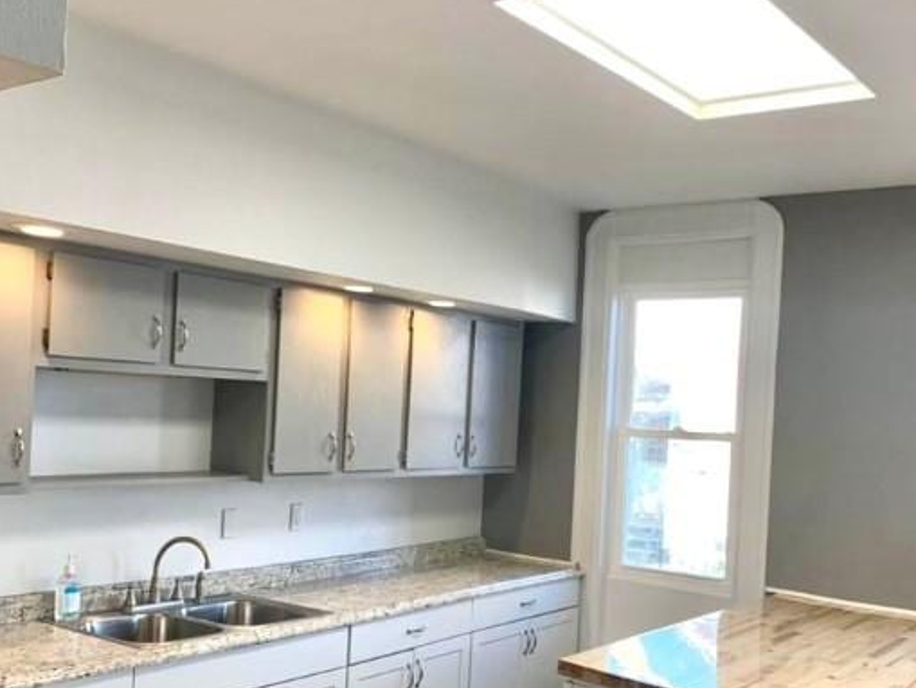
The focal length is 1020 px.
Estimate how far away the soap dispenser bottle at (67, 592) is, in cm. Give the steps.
Opposite edges: (69, 555), (68, 622)
True size ≈ 21.2 cm
Size in pixels = √((69 − 68)² + (622 − 555)²) = 67 px
Distance from the camera = focal length × true size / size in pixels = 1020 × 21.2 / 67 = 322.7 cm
